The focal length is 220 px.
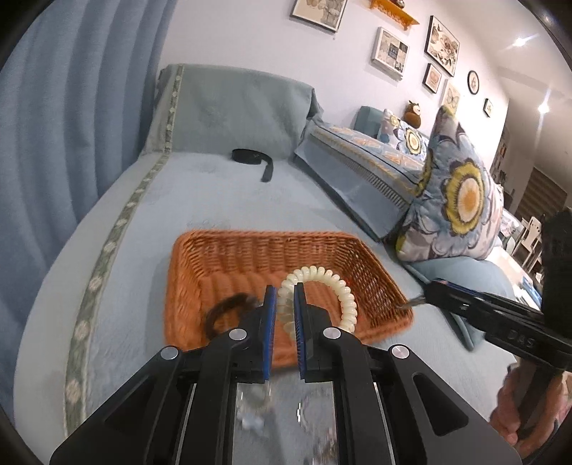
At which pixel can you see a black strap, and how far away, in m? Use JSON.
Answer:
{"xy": [254, 159], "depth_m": 0.918}

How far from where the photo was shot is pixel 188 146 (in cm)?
89.1

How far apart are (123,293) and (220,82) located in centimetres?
99.4

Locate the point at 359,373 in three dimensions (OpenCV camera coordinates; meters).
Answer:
(0.023, 0.043, 0.055)

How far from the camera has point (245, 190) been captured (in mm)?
613

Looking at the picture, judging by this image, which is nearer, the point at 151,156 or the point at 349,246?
the point at 349,246

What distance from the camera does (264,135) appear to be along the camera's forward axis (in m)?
0.995

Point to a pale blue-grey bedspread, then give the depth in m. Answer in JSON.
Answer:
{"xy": [229, 200], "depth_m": 0.528}

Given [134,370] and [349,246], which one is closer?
[134,370]

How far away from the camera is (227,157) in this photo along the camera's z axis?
0.915 meters

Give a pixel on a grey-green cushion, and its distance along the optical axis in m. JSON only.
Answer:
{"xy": [232, 111], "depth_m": 0.901}

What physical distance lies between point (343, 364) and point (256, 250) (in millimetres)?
265

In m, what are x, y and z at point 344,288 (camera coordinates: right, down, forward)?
(0.040, 0.038, 0.142)

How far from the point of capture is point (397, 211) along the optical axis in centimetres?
52.5

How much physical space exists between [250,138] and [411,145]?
37.79 inches

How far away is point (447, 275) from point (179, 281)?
1.704ft

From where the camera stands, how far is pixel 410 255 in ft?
1.498

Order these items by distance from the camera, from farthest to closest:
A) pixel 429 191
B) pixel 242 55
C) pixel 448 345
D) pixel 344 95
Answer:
1. pixel 344 95
2. pixel 242 55
3. pixel 429 191
4. pixel 448 345

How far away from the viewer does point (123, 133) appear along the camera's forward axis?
0.631 m

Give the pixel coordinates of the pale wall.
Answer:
[232,35]

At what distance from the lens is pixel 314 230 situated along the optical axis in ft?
1.652
